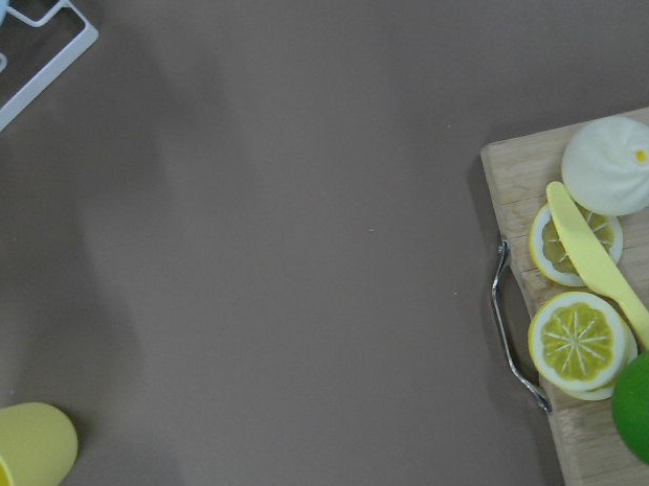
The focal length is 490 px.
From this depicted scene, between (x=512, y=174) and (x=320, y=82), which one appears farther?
(x=320, y=82)

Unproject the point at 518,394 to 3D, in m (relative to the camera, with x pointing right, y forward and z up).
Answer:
(0.128, 0.320, -0.100)

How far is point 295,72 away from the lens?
333 millimetres

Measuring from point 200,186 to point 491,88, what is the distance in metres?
0.208

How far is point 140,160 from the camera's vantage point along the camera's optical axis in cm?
33.2

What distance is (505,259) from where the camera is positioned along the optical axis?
0.314m

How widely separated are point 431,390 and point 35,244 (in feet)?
0.933

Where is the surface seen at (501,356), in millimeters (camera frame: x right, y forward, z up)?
(117, 321, -76)

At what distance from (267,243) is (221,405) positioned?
11.2 cm

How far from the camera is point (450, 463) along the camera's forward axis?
12.57 inches

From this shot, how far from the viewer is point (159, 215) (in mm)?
330

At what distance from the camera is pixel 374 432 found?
0.321m

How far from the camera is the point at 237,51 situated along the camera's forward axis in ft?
1.097

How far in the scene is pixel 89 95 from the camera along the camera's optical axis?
33.5 centimetres

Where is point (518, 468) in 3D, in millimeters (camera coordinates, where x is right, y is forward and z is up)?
(128, 318, -149)

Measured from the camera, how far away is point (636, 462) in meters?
0.299

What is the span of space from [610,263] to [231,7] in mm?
299

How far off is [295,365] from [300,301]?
0.139ft

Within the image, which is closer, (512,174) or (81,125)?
(512,174)

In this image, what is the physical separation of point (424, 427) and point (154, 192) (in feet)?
0.786
